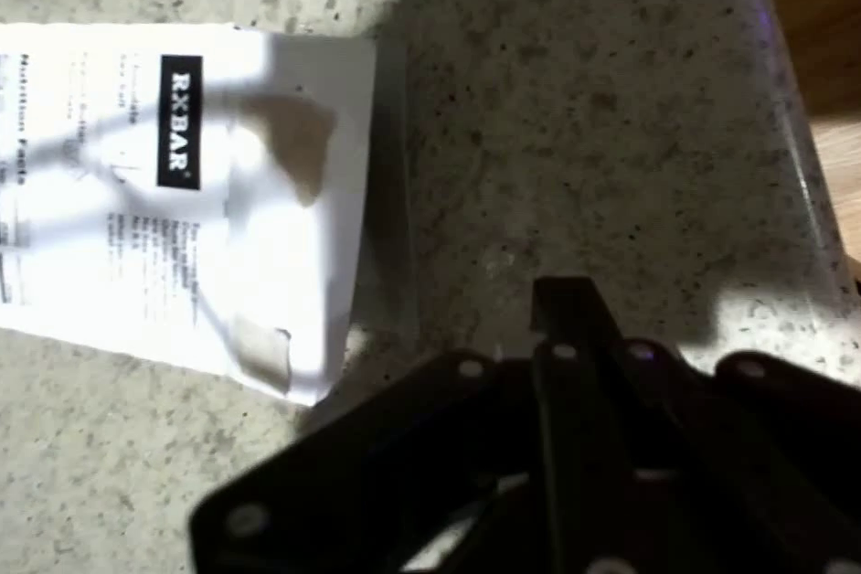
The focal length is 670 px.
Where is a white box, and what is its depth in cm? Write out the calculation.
Position in the image: (123, 190)
Edge pixels: (83, 344), (117, 25)
Size in pixels = sqrt((117 - 83)**2 + (344 - 25)**2) = 321 px
True size ~ 12.1 cm
Depth = focal length * true size / size in pixels = 670 * 12.1 / 321 = 25.3 cm
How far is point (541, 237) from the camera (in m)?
0.26
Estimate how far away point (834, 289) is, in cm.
22.7
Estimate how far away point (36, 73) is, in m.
0.25
